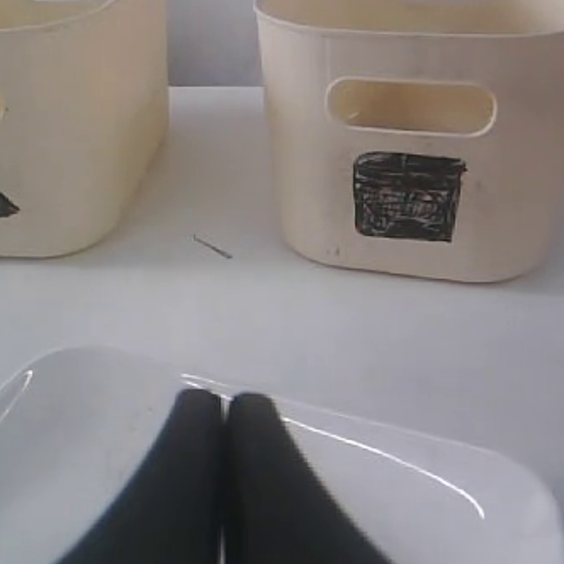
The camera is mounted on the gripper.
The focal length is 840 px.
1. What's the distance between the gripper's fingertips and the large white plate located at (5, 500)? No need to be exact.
Close to 23 centimetres.
